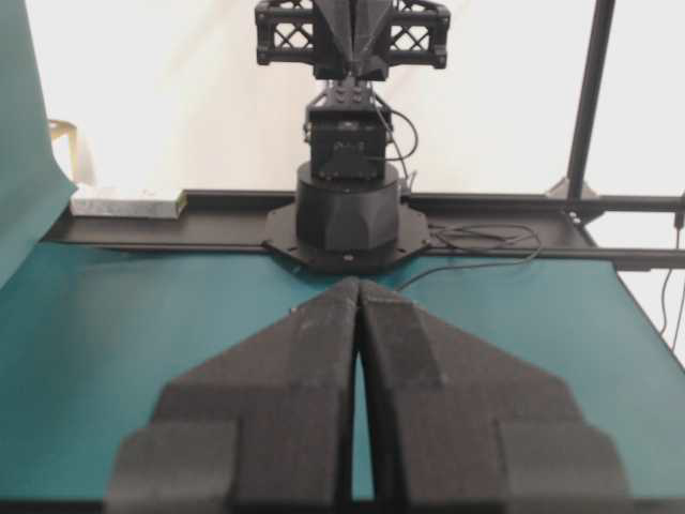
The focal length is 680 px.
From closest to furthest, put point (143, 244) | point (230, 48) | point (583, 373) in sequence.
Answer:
point (583, 373) < point (143, 244) < point (230, 48)

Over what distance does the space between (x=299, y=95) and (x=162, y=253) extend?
476 millimetres

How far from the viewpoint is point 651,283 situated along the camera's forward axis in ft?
2.869

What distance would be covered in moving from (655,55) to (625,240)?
1.091ft

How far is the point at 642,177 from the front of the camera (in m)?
1.198

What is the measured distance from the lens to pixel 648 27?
3.527 ft

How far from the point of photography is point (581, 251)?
0.820 metres

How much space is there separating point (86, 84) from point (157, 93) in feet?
0.421

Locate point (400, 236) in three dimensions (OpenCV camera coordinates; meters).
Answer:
(0.082, -0.021, 0.828)

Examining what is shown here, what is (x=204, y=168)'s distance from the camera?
127.1cm

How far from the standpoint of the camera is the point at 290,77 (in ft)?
3.827

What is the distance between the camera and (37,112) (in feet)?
2.720

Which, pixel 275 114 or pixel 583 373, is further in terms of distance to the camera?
pixel 275 114

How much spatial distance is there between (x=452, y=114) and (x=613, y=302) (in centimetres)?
55.2

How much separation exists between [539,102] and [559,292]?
0.525m

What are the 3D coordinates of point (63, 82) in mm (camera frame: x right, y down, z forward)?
(-478, -302, 1203)

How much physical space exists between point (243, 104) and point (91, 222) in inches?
16.06

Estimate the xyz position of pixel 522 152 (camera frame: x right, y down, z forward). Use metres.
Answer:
(0.338, -0.180, 1.215)

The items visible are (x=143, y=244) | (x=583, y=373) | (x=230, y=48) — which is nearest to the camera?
(x=583, y=373)

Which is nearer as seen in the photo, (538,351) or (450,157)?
(538,351)

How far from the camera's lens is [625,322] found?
702 mm

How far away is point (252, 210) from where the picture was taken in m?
0.929
